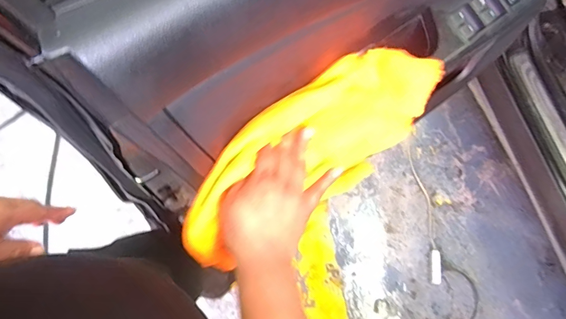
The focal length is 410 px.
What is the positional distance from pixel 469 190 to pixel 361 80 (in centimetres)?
109.8

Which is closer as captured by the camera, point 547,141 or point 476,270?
point 547,141

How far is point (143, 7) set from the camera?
0.274 m

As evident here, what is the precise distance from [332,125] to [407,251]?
999 millimetres

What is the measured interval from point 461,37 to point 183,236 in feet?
1.563

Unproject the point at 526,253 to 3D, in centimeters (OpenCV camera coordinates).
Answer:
(82.4, 31.9, 138.3)

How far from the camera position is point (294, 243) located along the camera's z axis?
1.542 feet

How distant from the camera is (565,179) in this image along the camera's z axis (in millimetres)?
1075

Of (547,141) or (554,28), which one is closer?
(547,141)

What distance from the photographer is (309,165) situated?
0.529 m

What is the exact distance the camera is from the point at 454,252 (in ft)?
4.528

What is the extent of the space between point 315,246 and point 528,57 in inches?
33.38

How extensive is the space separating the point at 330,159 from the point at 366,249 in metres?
0.929

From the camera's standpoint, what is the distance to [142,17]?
0.274 metres

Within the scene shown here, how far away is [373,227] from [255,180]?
41.07 inches

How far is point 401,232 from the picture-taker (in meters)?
1.408

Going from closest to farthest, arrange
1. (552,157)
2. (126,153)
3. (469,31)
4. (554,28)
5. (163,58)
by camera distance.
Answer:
(163,58), (126,153), (469,31), (552,157), (554,28)

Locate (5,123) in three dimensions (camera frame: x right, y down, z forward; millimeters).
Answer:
(-1056, -137, 1551)

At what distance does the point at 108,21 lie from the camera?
265 millimetres

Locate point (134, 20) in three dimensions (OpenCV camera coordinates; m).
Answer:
(-0.099, -0.092, 0.272)

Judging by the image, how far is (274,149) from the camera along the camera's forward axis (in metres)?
0.487

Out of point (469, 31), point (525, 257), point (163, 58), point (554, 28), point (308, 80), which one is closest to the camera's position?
point (163, 58)

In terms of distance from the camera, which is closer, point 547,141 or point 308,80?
point 308,80
